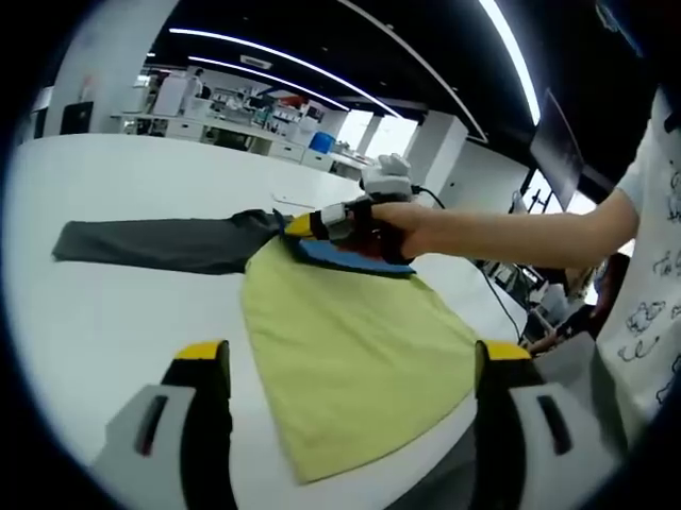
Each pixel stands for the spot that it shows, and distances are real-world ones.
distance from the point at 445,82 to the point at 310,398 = 4119 millimetres
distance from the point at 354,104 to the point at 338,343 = 7402 millimetres
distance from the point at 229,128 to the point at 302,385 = 2567 millimetres
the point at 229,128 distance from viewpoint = 1893 millimetres
